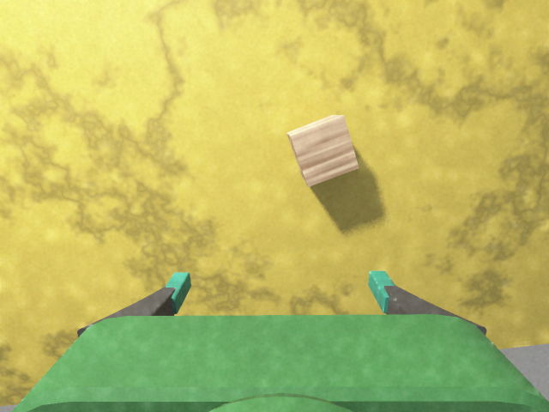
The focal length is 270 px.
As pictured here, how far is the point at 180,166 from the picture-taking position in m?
0.232

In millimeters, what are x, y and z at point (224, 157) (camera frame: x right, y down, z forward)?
(-42, -41, 230)

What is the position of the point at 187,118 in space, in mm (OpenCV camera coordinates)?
(-70, -70, 220)

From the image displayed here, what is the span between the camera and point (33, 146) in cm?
22.3

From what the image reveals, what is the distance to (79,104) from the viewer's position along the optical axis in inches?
8.44

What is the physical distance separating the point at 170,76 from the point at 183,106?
23 mm

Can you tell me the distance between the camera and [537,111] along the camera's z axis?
0.225m

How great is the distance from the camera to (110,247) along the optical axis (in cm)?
25.3

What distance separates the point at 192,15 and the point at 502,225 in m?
0.319

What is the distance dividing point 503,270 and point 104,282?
15.43 inches

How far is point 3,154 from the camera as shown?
0.738 feet

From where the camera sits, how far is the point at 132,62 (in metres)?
0.206

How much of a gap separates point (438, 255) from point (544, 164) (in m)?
0.117

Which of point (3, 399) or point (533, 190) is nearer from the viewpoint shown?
point (533, 190)

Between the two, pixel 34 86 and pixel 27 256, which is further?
pixel 27 256

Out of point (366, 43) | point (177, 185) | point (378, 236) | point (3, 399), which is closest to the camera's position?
point (366, 43)

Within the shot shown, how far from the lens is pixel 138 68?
8.17 inches
